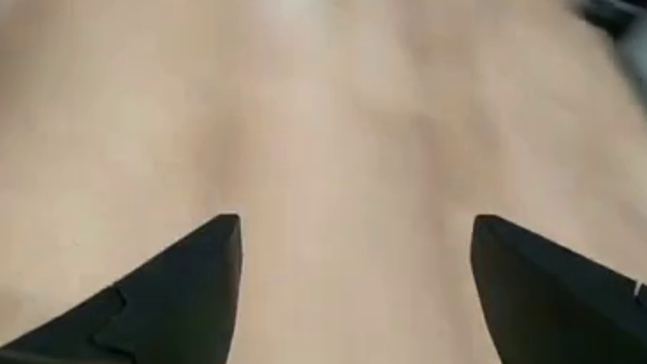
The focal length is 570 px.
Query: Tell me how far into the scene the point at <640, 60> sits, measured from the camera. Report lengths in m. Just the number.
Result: 0.502
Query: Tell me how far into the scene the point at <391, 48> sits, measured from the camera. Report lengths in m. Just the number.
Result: 0.418
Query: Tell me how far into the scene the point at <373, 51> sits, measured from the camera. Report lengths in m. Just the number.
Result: 0.409
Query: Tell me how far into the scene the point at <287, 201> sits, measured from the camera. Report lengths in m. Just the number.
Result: 0.305
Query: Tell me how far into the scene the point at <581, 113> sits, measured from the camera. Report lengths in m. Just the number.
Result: 0.427
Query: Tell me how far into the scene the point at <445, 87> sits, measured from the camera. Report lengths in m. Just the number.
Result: 0.405
